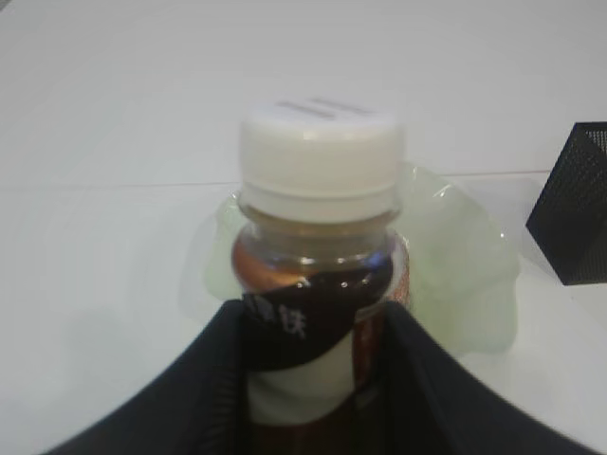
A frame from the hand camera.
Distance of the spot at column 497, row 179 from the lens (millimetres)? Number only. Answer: 488
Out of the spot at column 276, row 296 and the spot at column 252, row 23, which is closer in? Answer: spot at column 276, row 296
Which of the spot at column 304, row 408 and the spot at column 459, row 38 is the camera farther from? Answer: spot at column 459, row 38
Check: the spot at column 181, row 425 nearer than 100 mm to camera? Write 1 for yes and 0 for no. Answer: 1
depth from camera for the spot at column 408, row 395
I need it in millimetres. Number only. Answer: 89
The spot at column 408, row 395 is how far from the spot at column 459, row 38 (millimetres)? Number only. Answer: 769
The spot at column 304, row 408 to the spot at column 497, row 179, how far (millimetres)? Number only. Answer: 449
